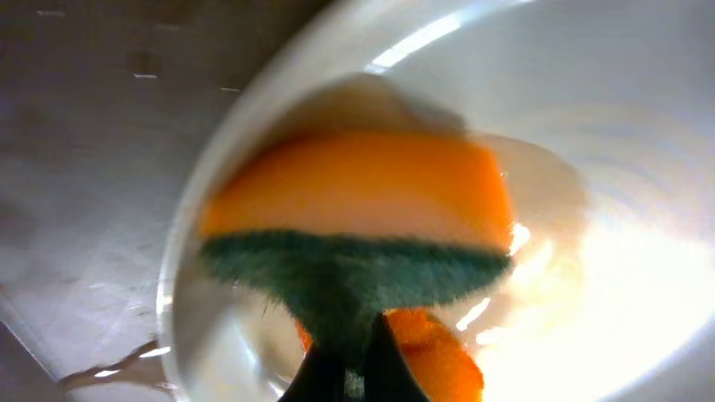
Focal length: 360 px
Q1. depth check: the spot at pixel (297, 180) beyond the spot at pixel (438, 319)?
(A) No
(B) Yes
A1. A

Q2. The spot at pixel (208, 365) or the spot at pixel (527, 67): which one is farther away from the camera?
(A) the spot at pixel (527, 67)
(B) the spot at pixel (208, 365)
A2. B

Q3. how far apart the spot at pixel (108, 327) and the spot at pixel (297, 180)
(A) 148 millimetres
(B) 79 millimetres
A3. B

Q4. Give me the direct distance from the spot at pixel (26, 117) to the spot at pixel (80, 249).
(A) 34 millimetres
(B) 16 millimetres
A4. A

Q5. Is it the case that the spot at pixel (26, 117) is closer to the camera than the spot at pixel (108, 327)?
(A) Yes
(B) No
A5. A

Q6. Tell me how far it is between the spot at pixel (438, 319) and the spot at pixel (208, 365).
(A) 128 millimetres
(B) 67 millimetres
A6. B

Q7. Tell me the distance from the viewpoint to the spot at pixel (80, 249).
(A) 162 millimetres
(B) 90 millimetres
A7. B

